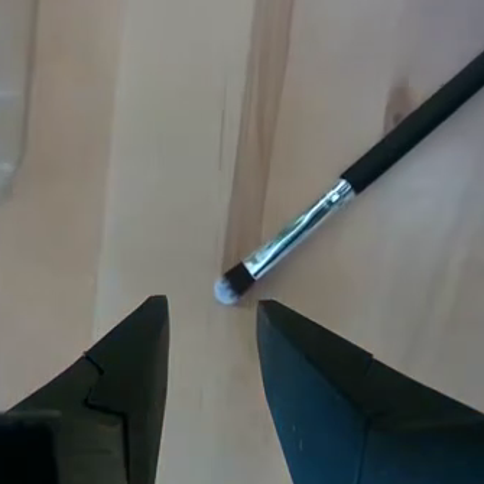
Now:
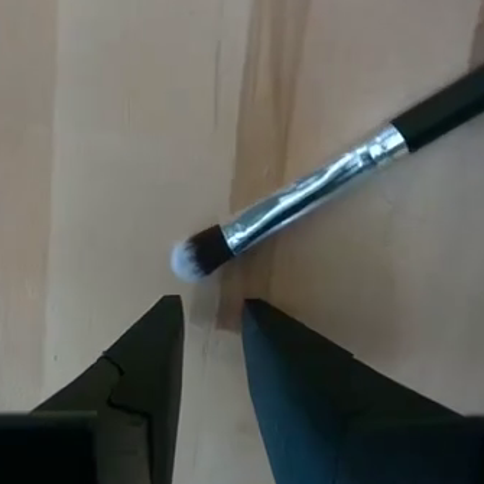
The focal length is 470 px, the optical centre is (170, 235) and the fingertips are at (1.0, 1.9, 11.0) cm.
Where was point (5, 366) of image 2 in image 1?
[62, 350]
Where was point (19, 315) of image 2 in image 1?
[76, 306]
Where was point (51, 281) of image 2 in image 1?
[100, 282]
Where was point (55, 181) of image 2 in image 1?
[108, 205]
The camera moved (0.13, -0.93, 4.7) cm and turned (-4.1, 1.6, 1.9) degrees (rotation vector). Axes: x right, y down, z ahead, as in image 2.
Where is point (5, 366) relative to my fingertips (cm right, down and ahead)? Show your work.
Same point in image 1: (62, 350)
Lens distortion: small
Corrected for the turn = (62, 350) rotated by (4.1, -1.6, -1.9) degrees = (53, 319)
Shift in x = 53 - 5 = 48 px
Pixels from centre = 53 - 170 = -117 px
Depth = (focal length · move right - pixels from centre · move ahead) / shift = (470 · 0.13 - (-117) · 4.7) / 48 = (61.1 - (-549.9)) / 48 = 611 / 48 = 12.7 cm
Right of the camera = (x - centre x) · depth / focal length = (5 - 170) · 12.7 / 470 = -4.5 cm
Down from the camera = (y - centre y) · depth / focal length = (366 - 235) · 12.7 / 470 = 3.5 cm
From the fingertips = (right, down, depth) - fingertips = (-4.5, 3.5, 12.7) - (1.0, 1.9, 11.0) = (-5.5, 1.6, 1.7) cm
Between the fingers? no
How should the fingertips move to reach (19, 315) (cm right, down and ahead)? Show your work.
Same point in image 1: (76, 306)
Lens distortion: small
Corrected for the turn = (76, 306) rotated by (4.1, -1.6, -1.9) degrees = (65, 276)
Shift in x = 65 - 19 = 46 px
Pixels from centre = 65 - 170 = -105 px
Depth = (focal length · move right - pixels from centre · move ahead) / shift = (470 · 0.13 - (-105) · 4.7) / 46 = (61.1 - (-493.5)) / 46 = 554.6 / 46 = 12.1 cm
Right of the camera = (x - centre x) · depth / focal length = (19 - 170) · 12.1 / 470 = -3.9 cm
Down from the camera = (y - centre y) · depth / focal length = (315 - 235) · 12.1 / 470 = 2.1 cm
From the fingertips = (right, down, depth) - fingertips = (-3.9, 2.1, 12.1) - (1.0, 1.9, 11.0) = (-4.9, 0.2, 1.1) cm
Between the fingers? maybe
